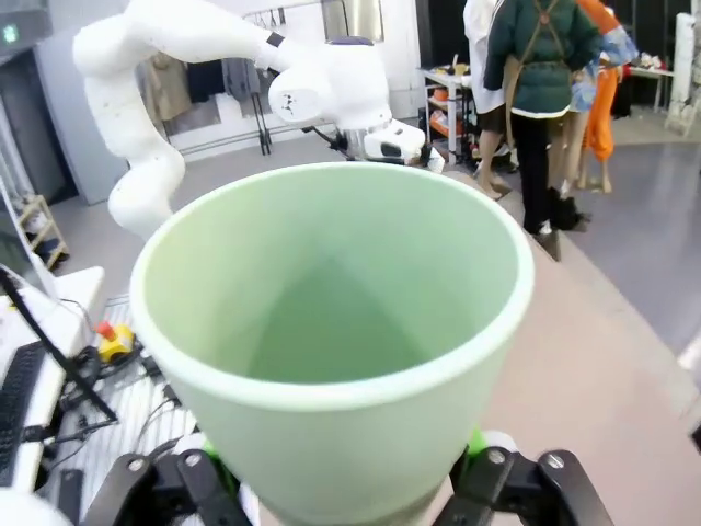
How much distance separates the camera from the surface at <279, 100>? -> 52.0 centimetres
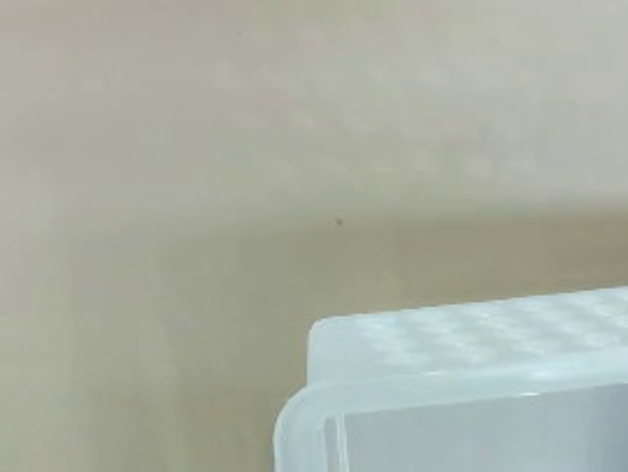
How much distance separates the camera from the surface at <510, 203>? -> 20.8 centimetres
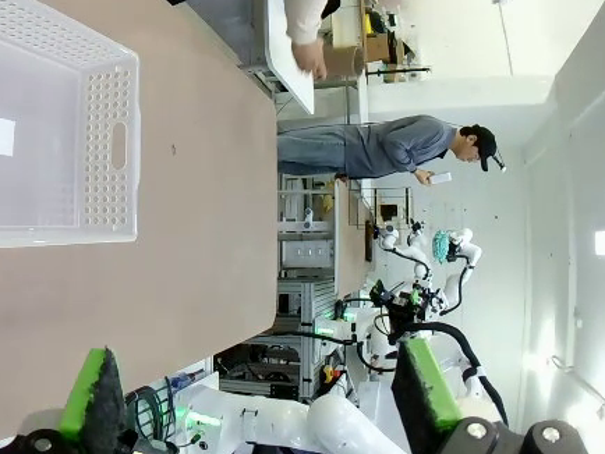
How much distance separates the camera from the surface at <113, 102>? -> 52.1 centimetres
